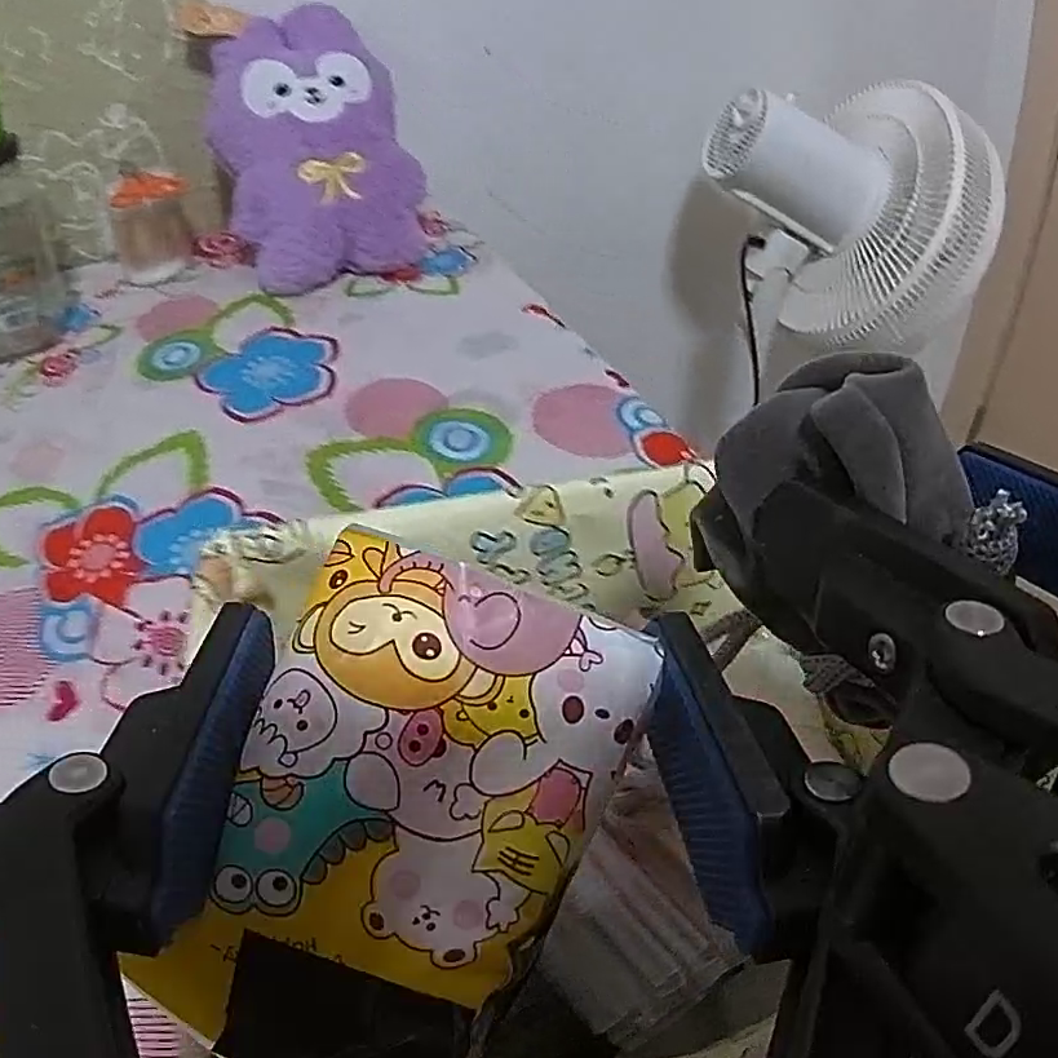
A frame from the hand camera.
relative to the camera, is the pale yellow fabric basket at (570, 534) farther or closer than the purple plush bunny?
[A] farther
[B] closer
B
Pretend the robot grabs the small orange-lidded jar and brings it to the purple plush bunny. Does the gripper carry it left or right in the frame?
[A] left
[B] right
B
For the pale yellow fabric basket at (570, 534) to reach the cartoon-print packet, which depth direction relative to the camera is needed: farther or closer?
[A] closer
[B] farther
A
Please say whether the purple plush bunny is too wide for gripper fingers that open to 20 centimetres.
[A] No
[B] Yes
A
